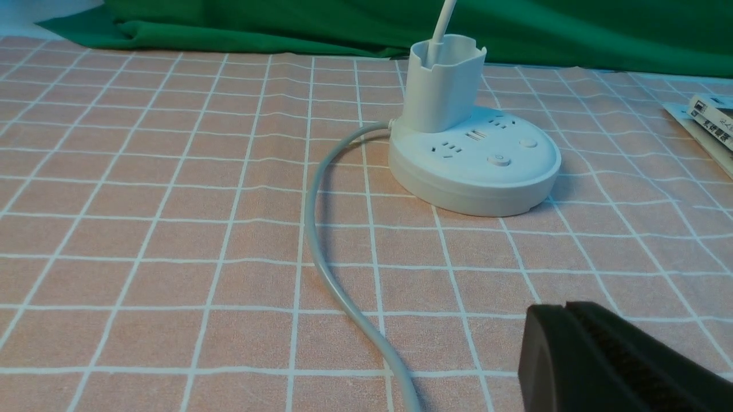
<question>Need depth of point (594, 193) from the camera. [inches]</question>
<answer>16.1 inches</answer>
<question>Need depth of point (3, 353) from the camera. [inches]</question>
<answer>9.8 inches</answer>
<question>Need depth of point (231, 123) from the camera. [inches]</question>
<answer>17.7 inches</answer>
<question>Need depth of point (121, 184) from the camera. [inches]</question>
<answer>14.5 inches</answer>
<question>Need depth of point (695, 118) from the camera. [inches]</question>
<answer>19.4 inches</answer>
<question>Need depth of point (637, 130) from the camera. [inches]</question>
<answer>19.4 inches</answer>
